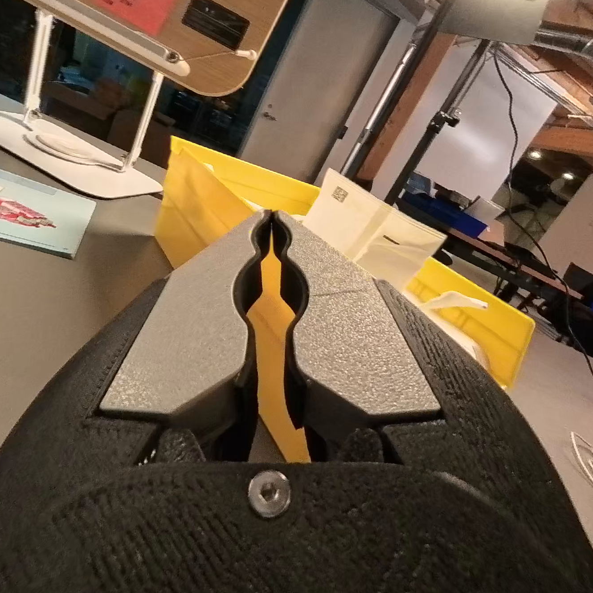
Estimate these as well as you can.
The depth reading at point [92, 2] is 33.9 cm.
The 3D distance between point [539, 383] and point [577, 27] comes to 418.7 cm.
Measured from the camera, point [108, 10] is 34.4 cm away.
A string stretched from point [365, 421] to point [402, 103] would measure 319.0 cm.
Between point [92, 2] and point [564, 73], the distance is 575.9 cm.
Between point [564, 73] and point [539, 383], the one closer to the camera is point [539, 383].
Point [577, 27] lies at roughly 307.4 cm from the camera.
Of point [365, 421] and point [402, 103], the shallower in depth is point [365, 421].
